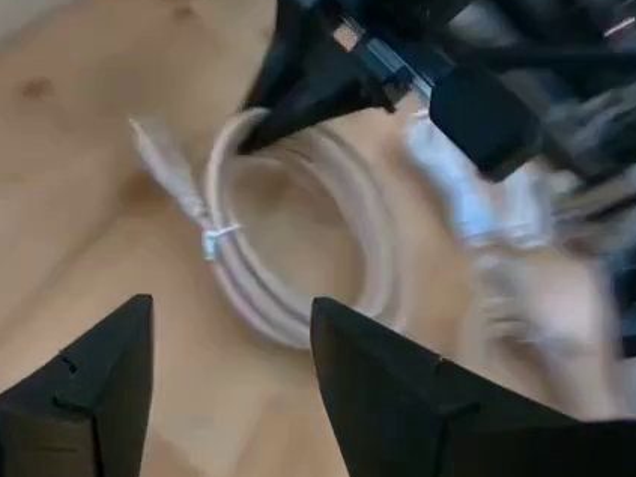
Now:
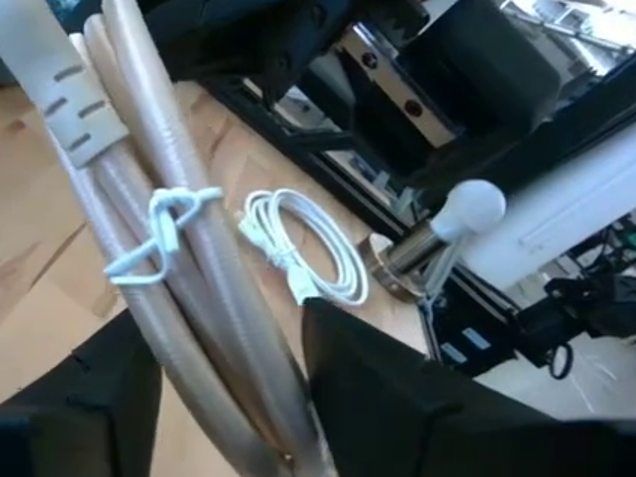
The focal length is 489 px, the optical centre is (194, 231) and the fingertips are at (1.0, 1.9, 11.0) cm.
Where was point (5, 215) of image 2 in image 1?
[172, 103]
